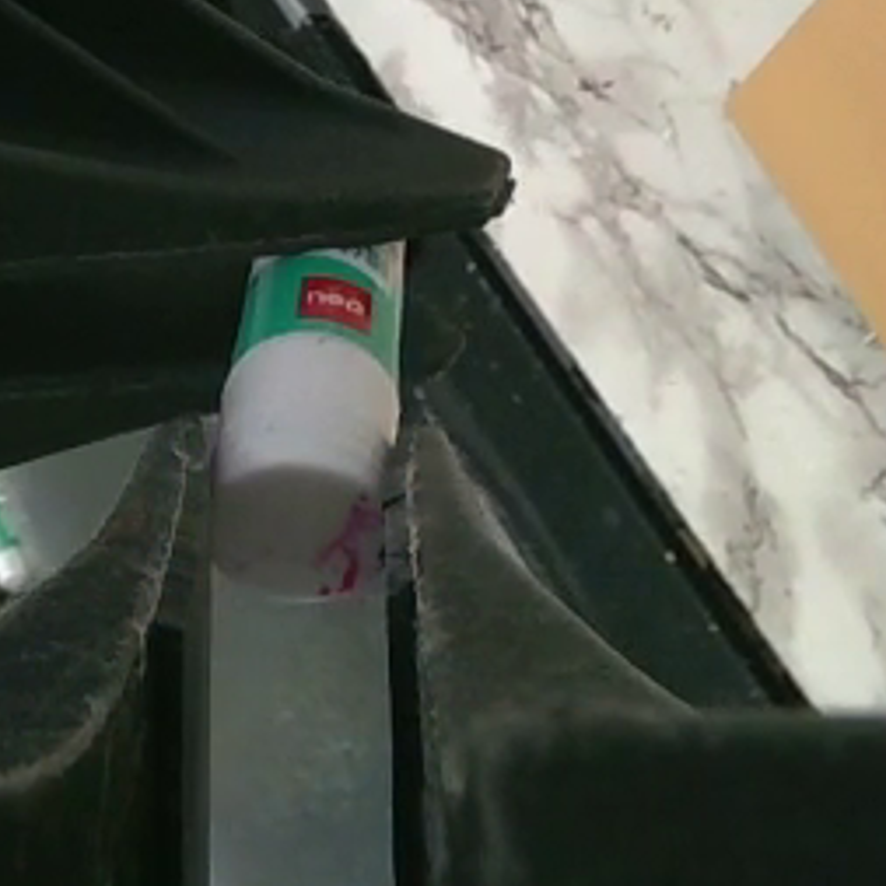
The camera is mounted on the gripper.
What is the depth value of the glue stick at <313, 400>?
14.4 cm

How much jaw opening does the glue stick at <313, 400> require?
1.9 cm

